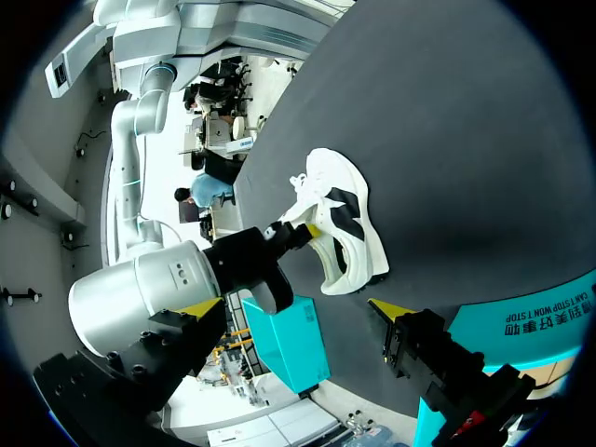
Looking through the camera, the surface at (251, 342) is about 2.63 metres away.
The straight-line distance between the surface at (426, 142) and the surface at (241, 145) is 3.12 metres.
From the viewpoint of this photo, the surface at (171, 153) is 2.98 metres away.
The surface at (202, 133) is farther from the camera than the surface at (426, 142) by 2.64 metres.
Seen from the camera, the surface at (241, 145) lies further off than the surface at (317, 268) by about 2.37 metres.
The range from the camera to the surface at (146, 215) is 2.60 metres.
